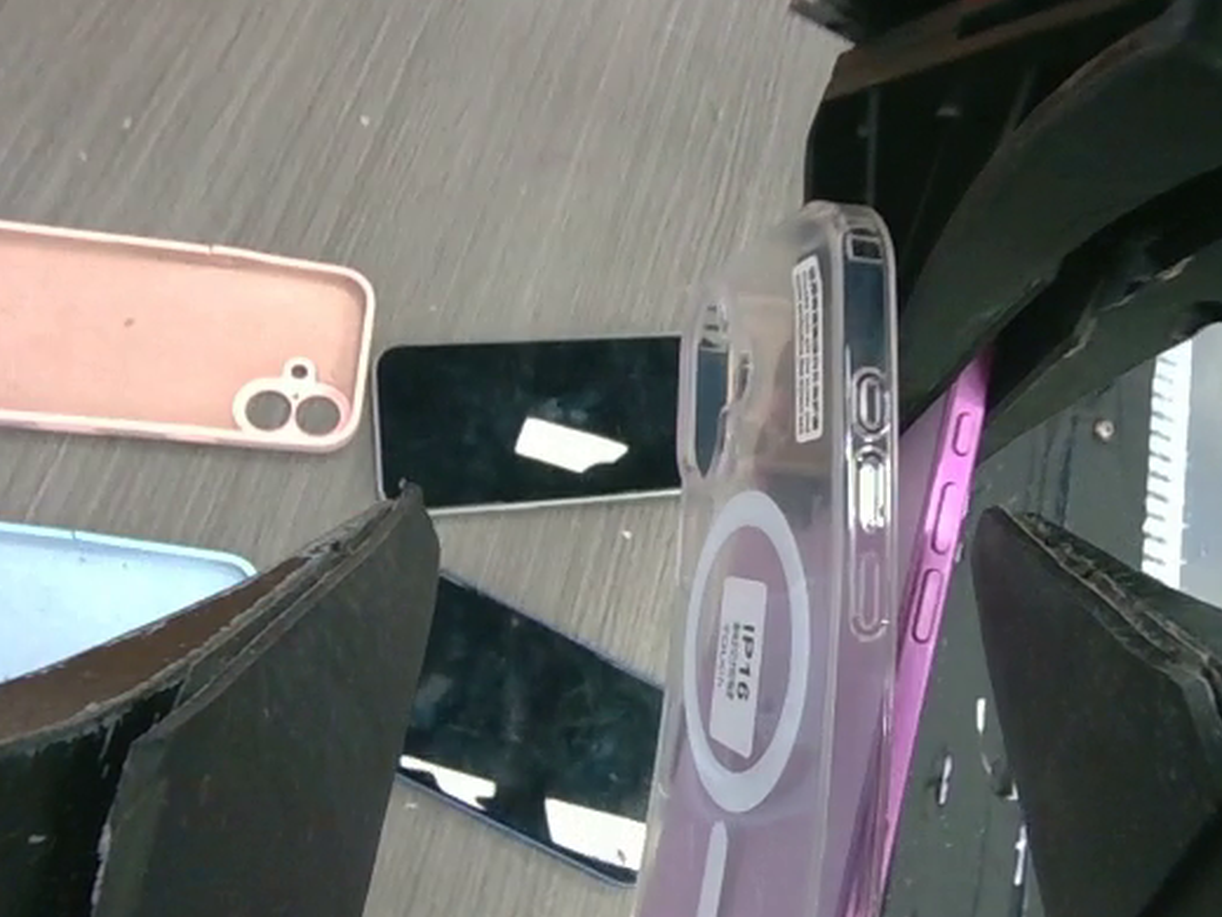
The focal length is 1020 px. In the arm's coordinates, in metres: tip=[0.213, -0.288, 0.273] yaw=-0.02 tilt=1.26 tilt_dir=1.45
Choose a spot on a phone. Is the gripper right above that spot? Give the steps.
Phone: at (534, 727)
Where the gripper would land: (520, 691)
Gap right in the picture: about 0.006 m
Gap up in the picture: about -0.013 m
Picture right, in the arm's axes = (cos(yaw), sin(yaw)) = (cos(-0.02), sin(-0.02)) = (1.000, -0.020)
Picture up, in the arm's axes = (-sin(yaw), cos(yaw)) = (0.020, 1.000)
Move = gap right * picture right + gap up * picture up = 0.006 * (1.000, -0.020) + (-0.013) * (0.020, 1.000) = (0.006, -0.013) m
Target = tip + move = (0.213, -0.288) + (0.006, -0.013) = (0.219, -0.301) m
Length of the move = sqrt(0.006^2 + (-0.013)^2) = 0.014 m
Lined up (within 0.02 m)? 0.014 < 0.02, so yes
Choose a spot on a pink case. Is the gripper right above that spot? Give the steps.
Pink case: at (83, 332)
Where the gripper would land: (520, 691)
Gap right in the picture: about -0.168 m
Gap up in the picture: about 0.123 m
Picture right, in the arm's axes = (cos(yaw), sin(yaw)) = (cos(-0.02), sin(-0.02)) = (1.000, -0.020)
Picture up, in the arm's axes = (-sin(yaw), cos(yaw)) = (0.020, 1.000)
Move = gap right * picture right + gap up * picture up = -0.168 * (1.000, -0.020) + 0.123 * (0.020, 1.000) = (-0.166, 0.126) m
Target = tip + move = (0.213, -0.288) + (-0.166, 0.126) = (0.047, -0.162) m
Length of the move = sqrt((-0.166)^2 + 0.126^2) = 0.208 m
Lined up (within 0.02 m)? 0.208 >= 0.02, so no
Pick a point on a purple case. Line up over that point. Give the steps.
Purple case: at (762, 873)
Where the gripper would land: (520, 691)
Gap right in the picture: about 0.015 m
Gap up in the picture: about -0.049 m
Picture right, in the arm's axes = (cos(yaw), sin(yaw)) = (cos(-0.02), sin(-0.02)) = (1.000, -0.020)
Picture up, in the arm's axes = (-sin(yaw), cos(yaw)) = (0.020, 1.000)
Move = gap right * picture right + gap up * picture up = 0.015 * (1.000, -0.020) + (-0.049) * (0.020, 1.000) = (0.014, -0.049) m
Target = tip + move = (0.213, -0.288) + (0.014, -0.049) = (0.227, -0.337) m
Length of the move = sqrt(0.014^2 + (-0.049)^2) = 0.051 m
Lined up to begin with (within 0.02 m)? 0.051 >= 0.02, so no
